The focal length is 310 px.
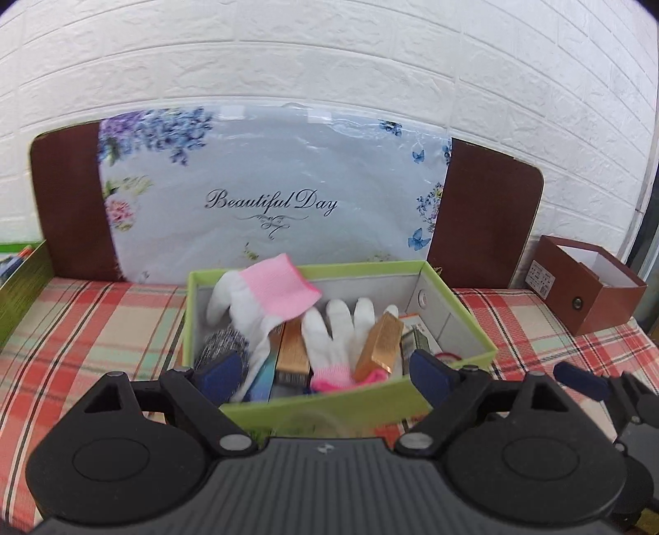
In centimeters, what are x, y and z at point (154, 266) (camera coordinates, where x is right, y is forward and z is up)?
(-25.5, 40.7, 1.9)

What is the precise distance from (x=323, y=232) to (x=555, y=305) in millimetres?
439

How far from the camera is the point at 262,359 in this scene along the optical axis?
0.266 metres

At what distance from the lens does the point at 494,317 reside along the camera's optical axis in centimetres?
42.5

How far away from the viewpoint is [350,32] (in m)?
0.290

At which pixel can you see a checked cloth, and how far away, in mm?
(103, 321), 329 mm

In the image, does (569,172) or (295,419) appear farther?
(569,172)

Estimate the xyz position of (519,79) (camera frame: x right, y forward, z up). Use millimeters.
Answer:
(301, 328, 310)

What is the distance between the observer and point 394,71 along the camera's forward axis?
323 millimetres

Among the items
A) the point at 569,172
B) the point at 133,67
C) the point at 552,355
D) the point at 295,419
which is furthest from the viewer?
the point at 569,172

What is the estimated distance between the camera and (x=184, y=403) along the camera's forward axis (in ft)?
0.240

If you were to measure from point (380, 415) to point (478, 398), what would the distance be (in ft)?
0.640

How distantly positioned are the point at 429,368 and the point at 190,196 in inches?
13.98

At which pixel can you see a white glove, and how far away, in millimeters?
(264,296), 295 millimeters

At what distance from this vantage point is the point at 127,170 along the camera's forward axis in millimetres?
321

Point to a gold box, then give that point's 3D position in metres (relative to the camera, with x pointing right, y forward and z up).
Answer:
(379, 346), at (0.048, 0.263, -0.059)

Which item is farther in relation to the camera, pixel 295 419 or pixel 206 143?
pixel 206 143

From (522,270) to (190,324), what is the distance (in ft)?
1.913

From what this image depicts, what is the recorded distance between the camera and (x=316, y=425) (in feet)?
0.754

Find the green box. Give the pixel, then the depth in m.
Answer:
[330, 405], 0.212 m

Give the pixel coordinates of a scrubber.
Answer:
(225, 344)

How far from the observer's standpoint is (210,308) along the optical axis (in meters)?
0.306
